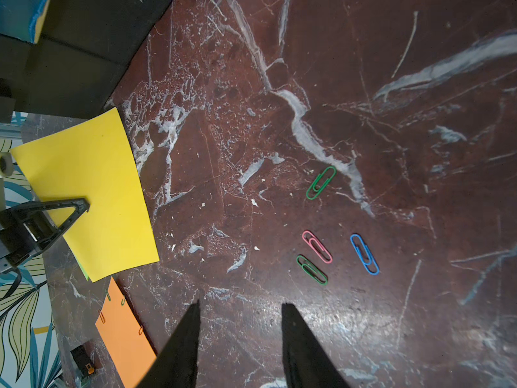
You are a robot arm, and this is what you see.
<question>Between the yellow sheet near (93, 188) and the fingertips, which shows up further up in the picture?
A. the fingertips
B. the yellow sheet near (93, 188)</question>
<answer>B</answer>
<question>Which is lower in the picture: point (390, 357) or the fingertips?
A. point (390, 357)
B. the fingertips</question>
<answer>A</answer>
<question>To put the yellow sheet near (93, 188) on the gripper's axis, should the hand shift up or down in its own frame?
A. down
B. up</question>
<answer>A</answer>
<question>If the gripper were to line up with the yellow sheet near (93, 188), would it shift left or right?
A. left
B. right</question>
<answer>A</answer>
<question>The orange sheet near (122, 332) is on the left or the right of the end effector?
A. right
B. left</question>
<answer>B</answer>
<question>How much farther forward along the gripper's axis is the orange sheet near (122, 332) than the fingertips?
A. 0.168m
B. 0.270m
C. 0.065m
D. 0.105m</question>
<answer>A</answer>
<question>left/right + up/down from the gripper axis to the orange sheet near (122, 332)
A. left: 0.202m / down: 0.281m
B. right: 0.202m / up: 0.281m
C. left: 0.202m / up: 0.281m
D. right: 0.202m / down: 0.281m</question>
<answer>A</answer>
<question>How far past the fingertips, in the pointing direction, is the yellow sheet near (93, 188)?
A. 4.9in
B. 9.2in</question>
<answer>B</answer>
